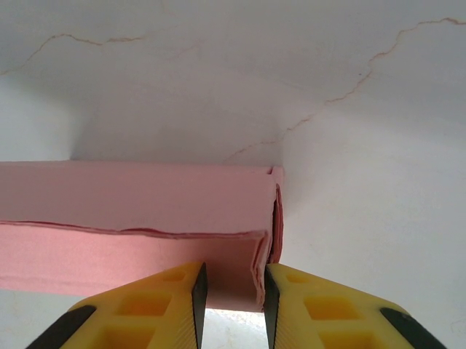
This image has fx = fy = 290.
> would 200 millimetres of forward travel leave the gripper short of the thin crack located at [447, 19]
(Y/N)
N
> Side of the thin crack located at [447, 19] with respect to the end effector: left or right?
right
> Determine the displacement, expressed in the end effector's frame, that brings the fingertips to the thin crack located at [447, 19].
right 121 millimetres; up 78 millimetres; forward 118 millimetres
